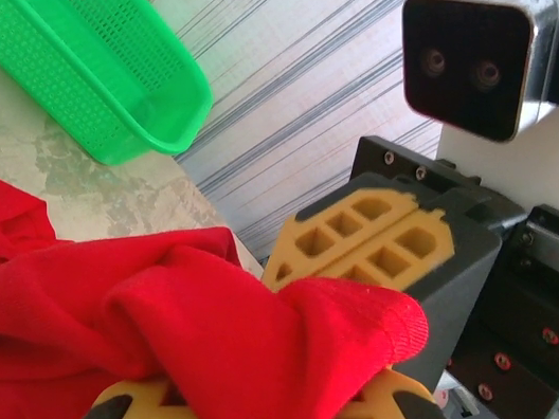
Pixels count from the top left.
### Relative to the camera, is the point at <502, 389> farther off than the point at <77, 339>?
yep

### quick q: the point at <375, 14> farther from cam than the point at <292, 222>?
yep

### Which has more distance from the camera: the point at <327, 84> or the point at <457, 2>?
point at <327, 84>

### Compute the depth of the point at <467, 345> in camera coordinates. Measure in mm.
149

### need distance the point at <292, 222> to the point at <375, 14>
Measure in mm.
543

